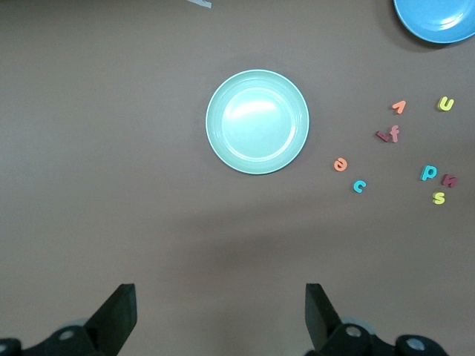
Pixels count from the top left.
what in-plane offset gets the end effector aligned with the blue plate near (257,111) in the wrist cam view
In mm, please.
right by 45, up by 163

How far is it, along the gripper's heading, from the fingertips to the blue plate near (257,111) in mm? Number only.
416

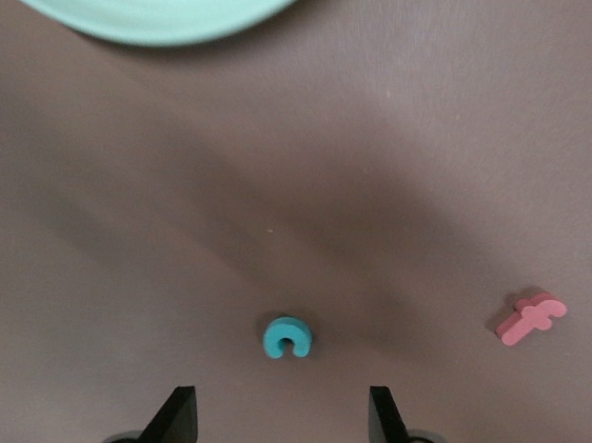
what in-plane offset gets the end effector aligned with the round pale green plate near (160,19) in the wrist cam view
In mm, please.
left by 46, up by 151

